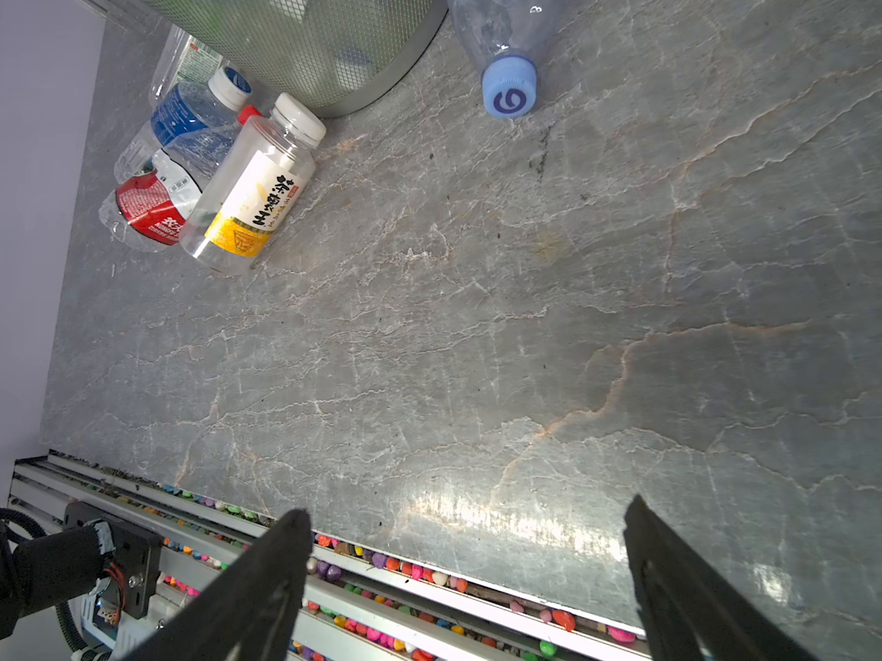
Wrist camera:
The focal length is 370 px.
<question>Find the real distance, not the image one, between the yellow-labelled bottle at column 261, row 177 and the blue-labelled bottle at column 504, row 31. (in centimeters)</question>
<answer>approx. 21 cm</answer>
<question>Need to know how long the yellow-labelled bottle at column 261, row 177 is before moving on. (in centimeters)</question>
<answer>approx. 15 cm</answer>
